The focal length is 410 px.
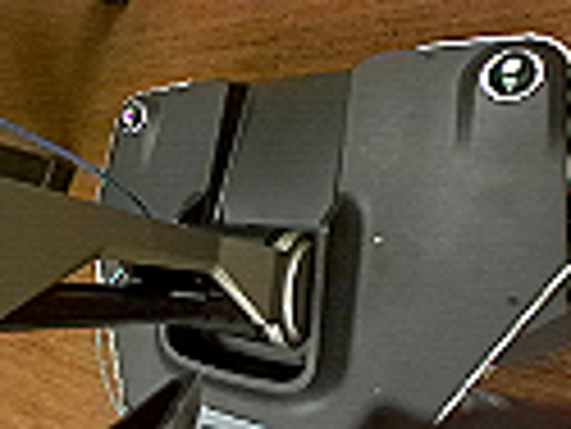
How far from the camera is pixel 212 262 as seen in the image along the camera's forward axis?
34.4 centimetres

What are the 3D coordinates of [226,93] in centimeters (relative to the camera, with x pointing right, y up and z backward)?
(-8.8, 18.0, -61.1)

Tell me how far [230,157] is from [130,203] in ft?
0.57

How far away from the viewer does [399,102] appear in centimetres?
48.4

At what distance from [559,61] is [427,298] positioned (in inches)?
10.75

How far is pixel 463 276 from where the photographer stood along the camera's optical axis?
0.42 m

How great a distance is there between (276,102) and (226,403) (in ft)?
1.37

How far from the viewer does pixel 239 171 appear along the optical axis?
59.9 cm

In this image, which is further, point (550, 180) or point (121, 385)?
point (121, 385)

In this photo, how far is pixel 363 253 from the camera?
0.46 meters

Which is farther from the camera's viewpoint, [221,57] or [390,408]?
[221,57]

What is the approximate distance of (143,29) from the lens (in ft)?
2.91

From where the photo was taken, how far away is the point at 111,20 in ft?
3.41

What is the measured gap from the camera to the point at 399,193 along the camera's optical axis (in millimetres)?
459

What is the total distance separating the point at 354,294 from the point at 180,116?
0.39m

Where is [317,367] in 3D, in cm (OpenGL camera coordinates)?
(3.3, -15.8, -42.8)

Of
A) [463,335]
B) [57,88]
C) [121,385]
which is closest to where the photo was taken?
[463,335]

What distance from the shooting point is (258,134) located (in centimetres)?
61.0

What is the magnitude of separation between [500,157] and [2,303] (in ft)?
1.43

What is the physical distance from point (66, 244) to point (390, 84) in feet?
1.33

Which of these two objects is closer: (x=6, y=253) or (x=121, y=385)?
(x=6, y=253)

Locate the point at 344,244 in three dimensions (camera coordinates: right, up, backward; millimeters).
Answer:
(66, -33, -465)

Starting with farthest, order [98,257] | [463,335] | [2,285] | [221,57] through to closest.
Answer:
[221,57] → [463,335] → [98,257] → [2,285]
